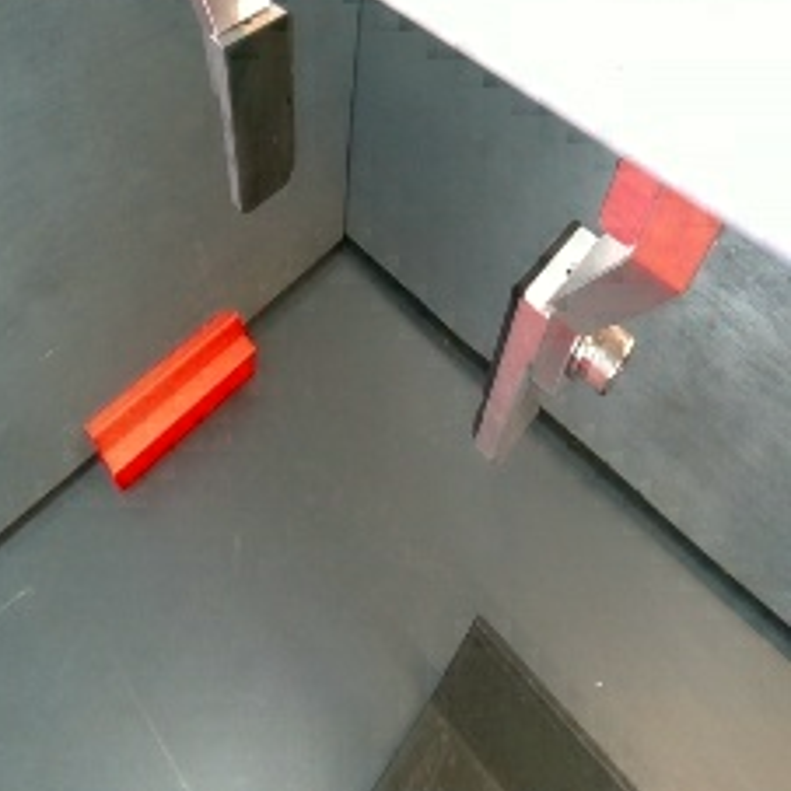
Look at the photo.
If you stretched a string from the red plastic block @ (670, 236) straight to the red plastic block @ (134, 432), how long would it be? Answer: 0.288 meters
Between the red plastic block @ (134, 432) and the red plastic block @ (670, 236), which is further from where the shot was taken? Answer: the red plastic block @ (134, 432)
